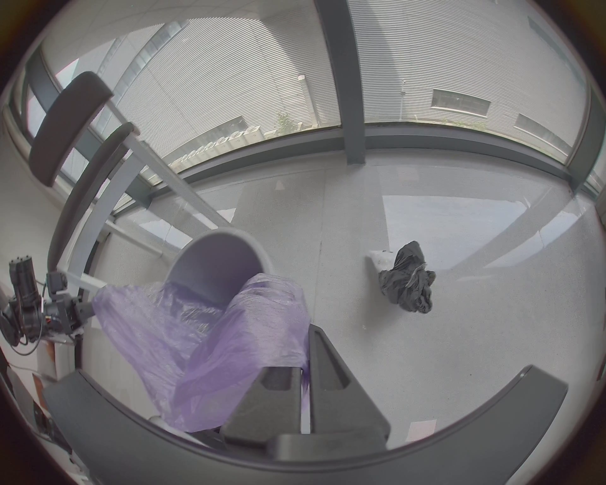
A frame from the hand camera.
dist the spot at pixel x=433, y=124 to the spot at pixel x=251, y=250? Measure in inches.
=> 29.1 inches
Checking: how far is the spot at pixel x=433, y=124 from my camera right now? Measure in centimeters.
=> 41.6 centimeters
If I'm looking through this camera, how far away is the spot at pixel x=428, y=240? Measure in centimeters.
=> 34.3 centimeters
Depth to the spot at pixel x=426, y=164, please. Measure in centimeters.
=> 42.8 centimeters
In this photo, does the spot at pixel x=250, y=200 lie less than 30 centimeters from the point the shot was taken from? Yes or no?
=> No
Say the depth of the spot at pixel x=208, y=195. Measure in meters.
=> 0.708 meters
